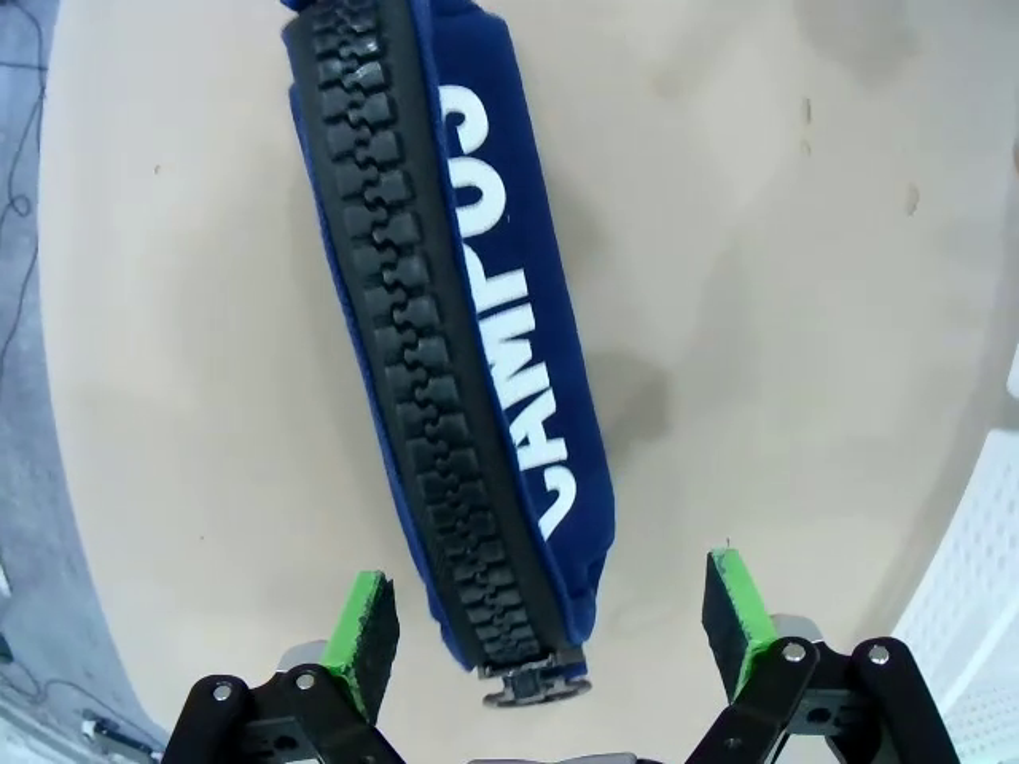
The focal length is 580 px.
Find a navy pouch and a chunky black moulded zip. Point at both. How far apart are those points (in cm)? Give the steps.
Navy pouch: pixel (408, 104), depth ≈ 10.2 cm
Chunky black moulded zip: pixel (355, 56), depth ≈ 9.9 cm
Difference in the image plane ≈ 1.6 cm
Depth difference = 10.2 − 9.9 = 0.3 cm
Straight-line distance = √(difference in the image plane² + depth difference²) = √(1.6² + 0.3²) = 1.6 cm
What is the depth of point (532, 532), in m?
0.128
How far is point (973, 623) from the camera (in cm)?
18.8
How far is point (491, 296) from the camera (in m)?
0.175
